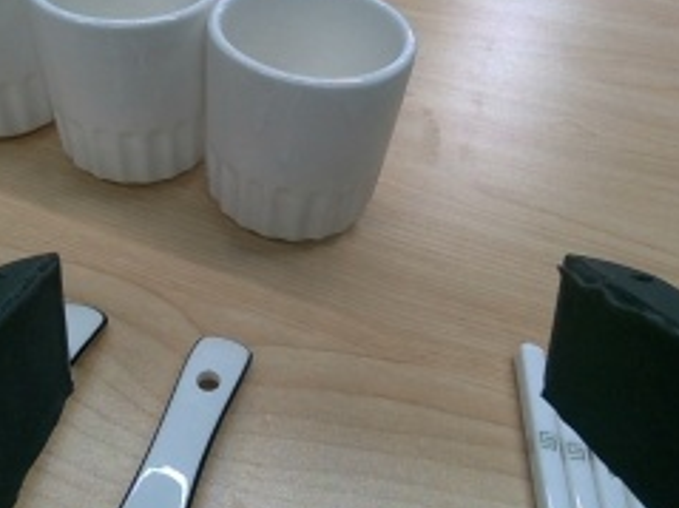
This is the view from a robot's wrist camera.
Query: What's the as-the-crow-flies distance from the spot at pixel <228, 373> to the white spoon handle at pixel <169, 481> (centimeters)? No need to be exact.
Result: Looks like 4 cm.
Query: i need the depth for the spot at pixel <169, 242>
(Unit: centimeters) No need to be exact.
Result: That's 21 cm.
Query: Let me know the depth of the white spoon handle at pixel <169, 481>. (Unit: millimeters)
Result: About 146 mm.
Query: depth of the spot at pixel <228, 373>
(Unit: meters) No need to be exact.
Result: Roughly 0.17 m.
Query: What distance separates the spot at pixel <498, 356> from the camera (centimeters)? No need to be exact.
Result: That's 20 cm.
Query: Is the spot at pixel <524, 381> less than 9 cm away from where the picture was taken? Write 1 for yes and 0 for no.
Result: 0
